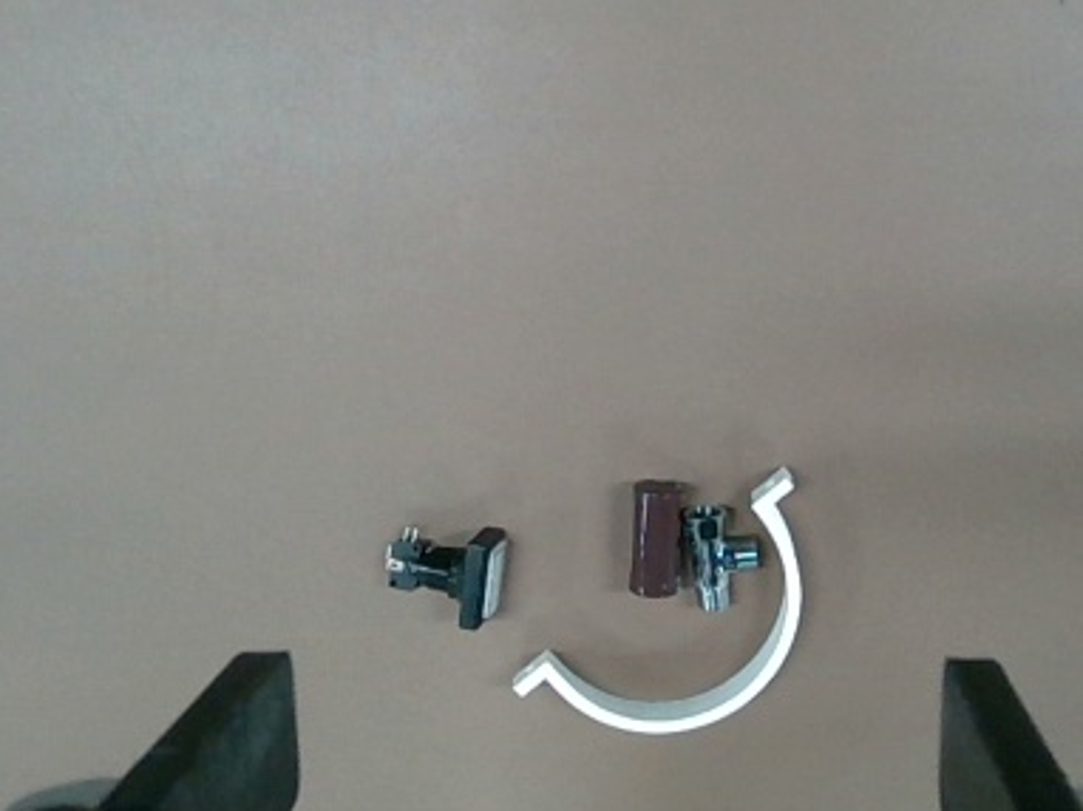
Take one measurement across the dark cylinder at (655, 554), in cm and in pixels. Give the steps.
Physical span: about 6.4 cm
Endpoints: (654, 597), (659, 481)
Apparent span = sqrt((659 - 654)^2 + (597 - 481)^2) = 116 px
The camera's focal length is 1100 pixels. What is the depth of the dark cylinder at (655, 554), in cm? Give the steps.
Depth = focal length * physical span / apparent span = 1100 * 6.4 / 116 = 60.7 cm
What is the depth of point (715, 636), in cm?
64.0
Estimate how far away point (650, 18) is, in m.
0.600
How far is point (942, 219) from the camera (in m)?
0.617
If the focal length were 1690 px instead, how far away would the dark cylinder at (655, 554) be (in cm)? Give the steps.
Depth = focal length * physical span / apparent span = 1690 * 6.4 / 116 = 93.2 cm
